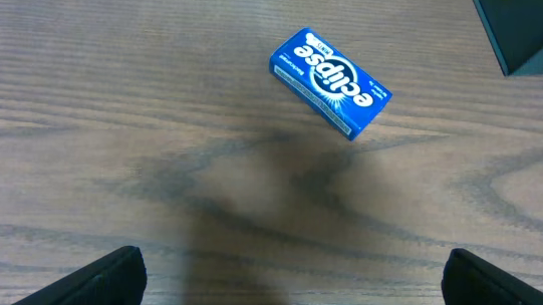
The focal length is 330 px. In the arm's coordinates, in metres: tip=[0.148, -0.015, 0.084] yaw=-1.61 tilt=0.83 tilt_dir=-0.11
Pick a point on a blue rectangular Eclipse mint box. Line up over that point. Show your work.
Blue rectangular Eclipse mint box: pixel (327, 80)
Going straight down, the gripper lands at: (277, 271)
Error right in the image ≈ 0.030 m
Error up in the image ≈ 0.114 m
Image right, in the arm's axes = (cos(yaw), sin(yaw)) = (cos(-1.61), sin(-1.61)) = (-0.039, -0.999)
Image up, in the arm's axes = (-sin(yaw), cos(yaw)) = (0.999, -0.039)
Move = error right · image right + error up · image up = 0.030 · (-0.039, -0.999) + 0.114 · (0.999, -0.039) = (0.113, -0.034) m
Target = tip + move = (0.148, -0.015) + (0.113, -0.034) = (0.261, -0.049) m
Length of the move = √(0.113² + (-0.034)²) = 0.118 m
Already lined up (within 0.02 m)? 0.118 ≥ 0.02, so no
